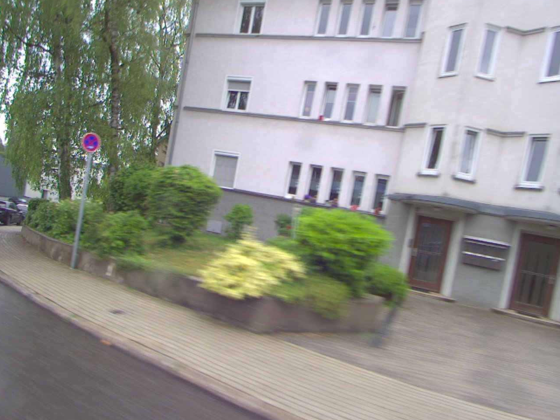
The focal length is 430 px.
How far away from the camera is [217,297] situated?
6.53 meters

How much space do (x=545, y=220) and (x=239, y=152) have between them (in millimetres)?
10416

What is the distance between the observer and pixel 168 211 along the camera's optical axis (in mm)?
9509

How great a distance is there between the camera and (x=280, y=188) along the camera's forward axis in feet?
53.9

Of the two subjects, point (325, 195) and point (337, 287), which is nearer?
point (337, 287)

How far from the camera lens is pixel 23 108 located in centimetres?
1332

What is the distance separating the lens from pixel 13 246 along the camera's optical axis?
13074 mm

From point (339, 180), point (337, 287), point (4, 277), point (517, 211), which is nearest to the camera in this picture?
point (337, 287)

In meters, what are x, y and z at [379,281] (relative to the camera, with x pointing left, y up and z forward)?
(-2.29, -1.61, 10.03)

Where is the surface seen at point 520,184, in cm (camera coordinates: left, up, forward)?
(-697, 71, 1297)

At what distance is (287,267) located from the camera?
6.37 m

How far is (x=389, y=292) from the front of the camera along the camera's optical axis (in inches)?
393

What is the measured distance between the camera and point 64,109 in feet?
48.5

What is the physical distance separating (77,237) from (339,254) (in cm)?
701

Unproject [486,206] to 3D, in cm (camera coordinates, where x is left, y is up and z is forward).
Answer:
(-588, 8, 1267)

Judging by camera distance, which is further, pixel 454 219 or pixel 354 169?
pixel 354 169

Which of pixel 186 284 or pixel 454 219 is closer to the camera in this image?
pixel 186 284

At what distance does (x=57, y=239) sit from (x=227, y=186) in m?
7.27

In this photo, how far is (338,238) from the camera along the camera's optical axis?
6641 mm

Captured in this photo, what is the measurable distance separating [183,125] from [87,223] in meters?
8.25

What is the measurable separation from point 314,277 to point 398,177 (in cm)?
863

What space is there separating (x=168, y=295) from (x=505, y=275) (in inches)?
386

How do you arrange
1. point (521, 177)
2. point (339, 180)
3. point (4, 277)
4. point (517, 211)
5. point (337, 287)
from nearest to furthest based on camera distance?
1. point (337, 287)
2. point (4, 277)
3. point (517, 211)
4. point (521, 177)
5. point (339, 180)
